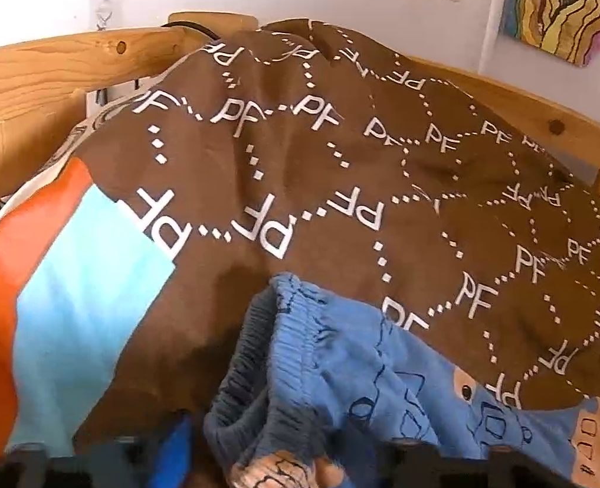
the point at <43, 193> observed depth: 13.8 cm
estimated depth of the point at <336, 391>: 16.4 cm
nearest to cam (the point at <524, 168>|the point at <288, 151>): The point at <288, 151>
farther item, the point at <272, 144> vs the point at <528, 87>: The point at <528, 87>
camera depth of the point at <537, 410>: 24.2 cm
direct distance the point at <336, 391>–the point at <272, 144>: 14.2 cm
